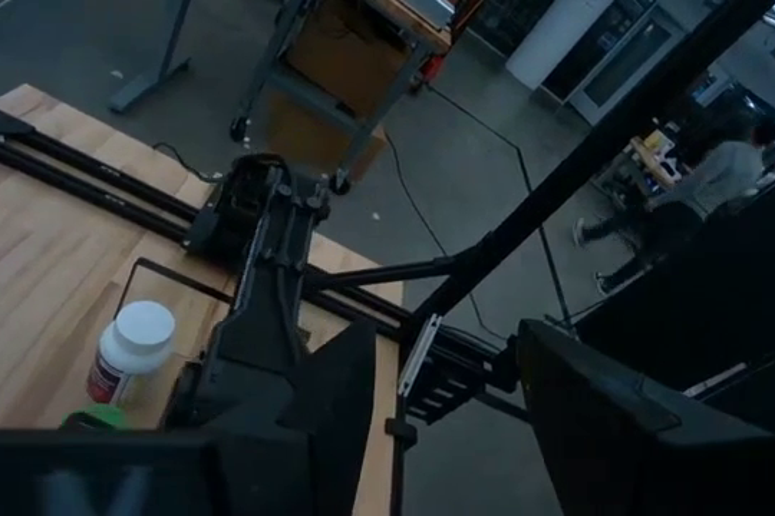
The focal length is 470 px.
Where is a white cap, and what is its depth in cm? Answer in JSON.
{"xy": [145, 323], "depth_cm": 44.8}
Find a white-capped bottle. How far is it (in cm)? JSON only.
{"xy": [134, 353], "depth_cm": 44.5}
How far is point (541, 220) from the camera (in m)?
0.70
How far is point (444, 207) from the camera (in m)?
3.45
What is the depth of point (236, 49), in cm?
309.7
